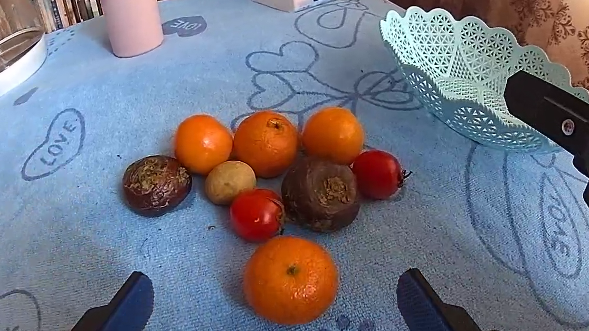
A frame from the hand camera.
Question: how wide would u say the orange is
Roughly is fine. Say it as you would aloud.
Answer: thirty-nine millimetres

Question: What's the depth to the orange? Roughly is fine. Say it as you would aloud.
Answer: one hundred twenty-two millimetres

